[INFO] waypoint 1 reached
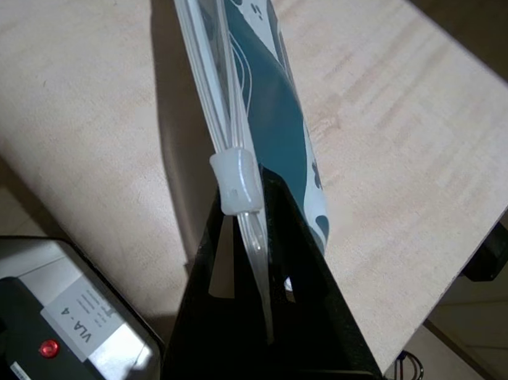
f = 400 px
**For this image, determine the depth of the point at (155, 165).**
Around 16.6 cm.

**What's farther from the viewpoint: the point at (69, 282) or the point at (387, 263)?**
The point at (69, 282) is further away.

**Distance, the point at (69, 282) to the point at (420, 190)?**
Around 58.5 cm, point to point.

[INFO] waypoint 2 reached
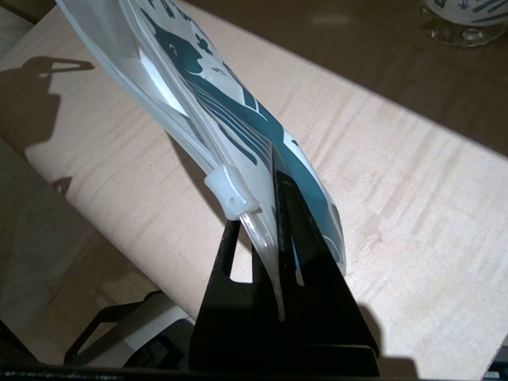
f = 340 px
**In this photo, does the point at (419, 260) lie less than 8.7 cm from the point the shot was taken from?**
no

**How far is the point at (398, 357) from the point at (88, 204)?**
They're about 24.5 cm apart.

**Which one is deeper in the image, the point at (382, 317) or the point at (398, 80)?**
My answer is the point at (398, 80).

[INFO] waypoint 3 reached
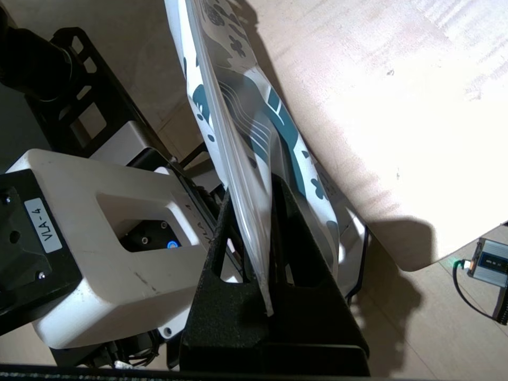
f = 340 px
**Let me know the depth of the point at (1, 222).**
I'd say 21.2 cm.

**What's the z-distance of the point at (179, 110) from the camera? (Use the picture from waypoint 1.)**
That's 17.8 cm.

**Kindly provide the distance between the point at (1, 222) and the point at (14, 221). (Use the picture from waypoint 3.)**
1.0 cm or so.

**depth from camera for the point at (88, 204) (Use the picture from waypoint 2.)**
Roughly 26.9 cm from the viewpoint.

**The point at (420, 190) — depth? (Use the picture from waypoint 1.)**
The point at (420, 190) sits about 19.0 cm away.

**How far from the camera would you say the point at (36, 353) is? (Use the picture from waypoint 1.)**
It's about 57.1 cm away.

